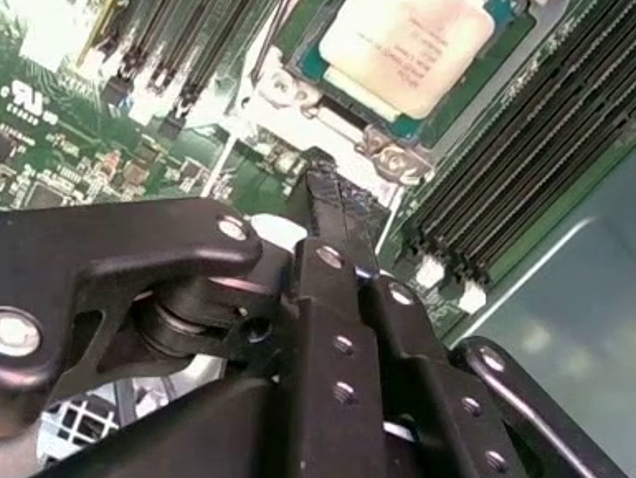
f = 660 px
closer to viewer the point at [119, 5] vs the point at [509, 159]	The point at [119, 5].
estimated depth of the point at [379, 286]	0.13 m.
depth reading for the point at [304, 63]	0.21 m.
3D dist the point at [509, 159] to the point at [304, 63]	0.08 m.
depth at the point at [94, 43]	0.19 m.
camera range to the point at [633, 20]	0.21 m.
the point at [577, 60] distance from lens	0.22 m.
